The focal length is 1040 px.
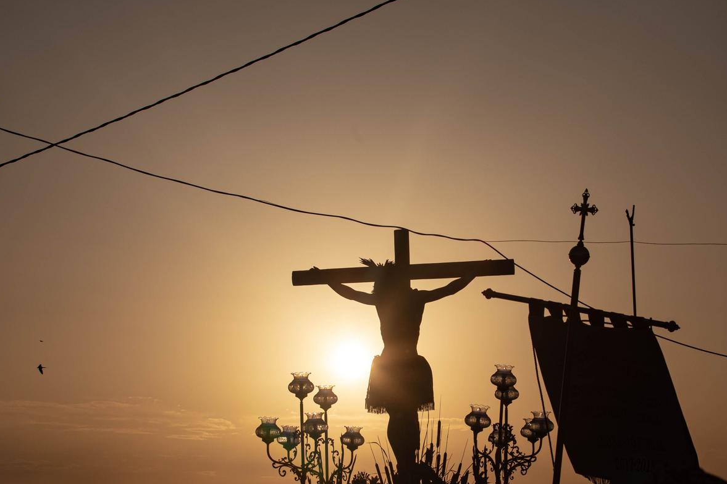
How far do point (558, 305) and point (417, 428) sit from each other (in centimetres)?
272

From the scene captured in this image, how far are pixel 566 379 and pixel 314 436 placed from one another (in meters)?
6.33

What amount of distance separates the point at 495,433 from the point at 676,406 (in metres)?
4.24

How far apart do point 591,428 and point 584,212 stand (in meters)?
4.46

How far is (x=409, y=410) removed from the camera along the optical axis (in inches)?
447

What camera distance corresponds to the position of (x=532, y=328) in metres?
12.9

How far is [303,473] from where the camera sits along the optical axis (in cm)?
1700

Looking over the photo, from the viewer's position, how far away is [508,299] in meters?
13.1

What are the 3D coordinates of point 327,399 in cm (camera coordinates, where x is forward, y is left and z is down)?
(1858, 64, 282)

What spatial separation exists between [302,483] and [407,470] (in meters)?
6.02

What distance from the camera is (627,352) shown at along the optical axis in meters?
12.9

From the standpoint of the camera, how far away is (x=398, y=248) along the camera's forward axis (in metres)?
12.5

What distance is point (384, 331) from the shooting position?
39.4 ft

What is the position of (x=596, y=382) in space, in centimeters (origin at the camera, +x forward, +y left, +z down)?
(1262, -288, 173)

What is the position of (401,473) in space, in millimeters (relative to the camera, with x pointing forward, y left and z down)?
(10589, -394, 2384)

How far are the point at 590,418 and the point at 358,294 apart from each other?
126 inches

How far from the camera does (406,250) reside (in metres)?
12.5

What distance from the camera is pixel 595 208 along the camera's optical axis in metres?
16.0
